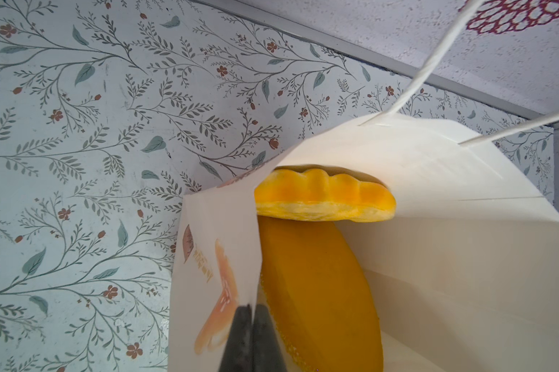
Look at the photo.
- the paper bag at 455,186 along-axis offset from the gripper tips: 6.8 centimeters.
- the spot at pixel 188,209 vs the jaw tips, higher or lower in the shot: Higher.
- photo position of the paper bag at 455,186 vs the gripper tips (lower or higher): Higher.
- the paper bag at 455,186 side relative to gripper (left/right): Right.
